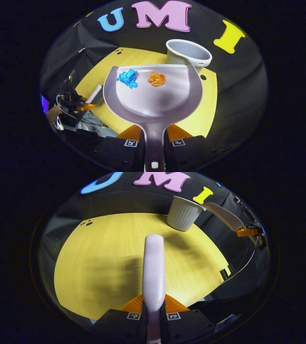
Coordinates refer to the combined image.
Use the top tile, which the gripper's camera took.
the crumpled orange scrap @ (156, 78) width	4 cm
deeper object, the yellow desktop @ (207, 100) vs the crumpled orange scrap @ (156, 78)	the yellow desktop
